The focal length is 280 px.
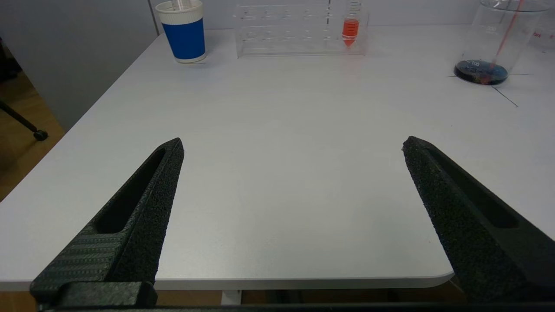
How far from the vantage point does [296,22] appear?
1.820ft

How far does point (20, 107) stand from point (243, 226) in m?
2.40

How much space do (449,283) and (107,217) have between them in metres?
0.25

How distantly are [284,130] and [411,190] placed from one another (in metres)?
0.16

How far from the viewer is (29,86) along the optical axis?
210.1 centimetres

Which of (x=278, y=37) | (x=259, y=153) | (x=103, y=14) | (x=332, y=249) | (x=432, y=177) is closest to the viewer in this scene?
(x=432, y=177)

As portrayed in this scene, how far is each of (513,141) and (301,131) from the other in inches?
9.51

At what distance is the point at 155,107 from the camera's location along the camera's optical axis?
1.312 feet

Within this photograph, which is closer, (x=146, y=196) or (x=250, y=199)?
(x=146, y=196)

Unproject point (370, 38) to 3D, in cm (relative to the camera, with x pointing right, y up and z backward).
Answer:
(20.2, 24.5, -58.9)

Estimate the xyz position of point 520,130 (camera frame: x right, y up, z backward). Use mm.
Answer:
(295, 28, -332)

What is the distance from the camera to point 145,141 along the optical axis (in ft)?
1.11

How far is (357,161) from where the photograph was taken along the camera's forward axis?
0.985ft

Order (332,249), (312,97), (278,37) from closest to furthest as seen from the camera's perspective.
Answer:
(332,249) < (312,97) < (278,37)

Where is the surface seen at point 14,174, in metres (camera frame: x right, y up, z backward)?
(-1.352, -0.106, -1.437)

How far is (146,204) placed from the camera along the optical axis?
0.09m

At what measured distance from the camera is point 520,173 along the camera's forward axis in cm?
28.0

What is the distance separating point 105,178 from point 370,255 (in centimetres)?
27.3

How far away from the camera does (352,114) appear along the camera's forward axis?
36.9 centimetres

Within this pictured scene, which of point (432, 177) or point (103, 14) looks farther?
point (103, 14)

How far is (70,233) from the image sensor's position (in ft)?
0.81

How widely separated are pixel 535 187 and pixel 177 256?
1.100 feet

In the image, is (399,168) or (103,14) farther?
(103,14)
